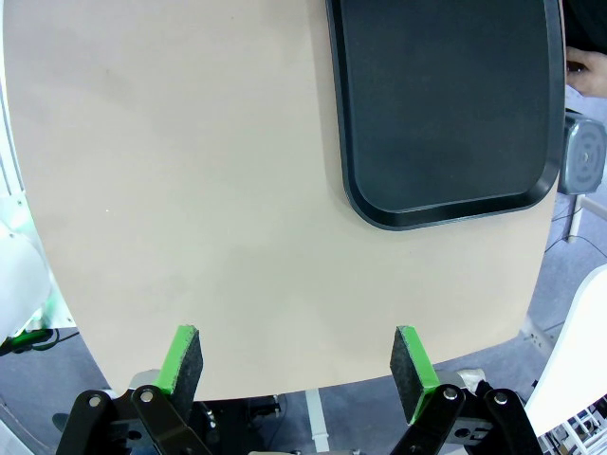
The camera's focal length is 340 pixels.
(1) Of the spot at <333, 54> and the spot at <491, 419>, which is a longer way from the camera?
Solution: spot at <333, 54>
(2) For this image, is the camera closer to the spot at <90, 156> or not, when compared with the spot at <566, 325>?
Solution: yes
(3) Are the camera and the spot at <524, 80> separated by more than 190 millimetres?
Solution: yes
(4) Using depth, how far is the spot at <566, 325> from the spot at <333, 54> in millimeters? Leave out the unit.
Solution: 602
